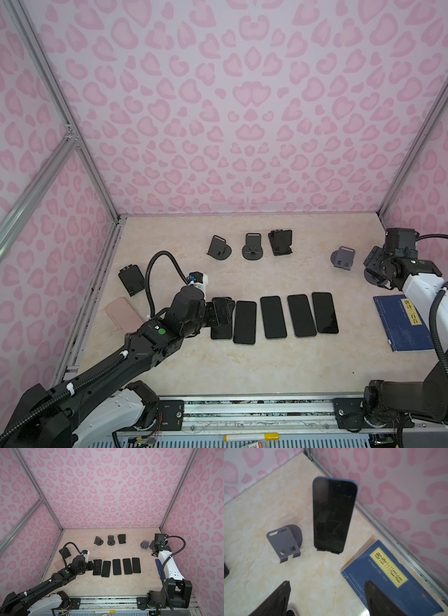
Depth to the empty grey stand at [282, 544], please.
22.8 cm

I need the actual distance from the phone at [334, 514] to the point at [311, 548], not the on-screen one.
14.2 cm

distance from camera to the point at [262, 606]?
5.9 cm

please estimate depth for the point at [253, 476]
32.7 cm

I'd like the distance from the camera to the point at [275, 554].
26.0 cm

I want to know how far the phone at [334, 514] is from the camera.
16.8 cm

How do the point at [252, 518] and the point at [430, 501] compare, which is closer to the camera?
The point at [430, 501]

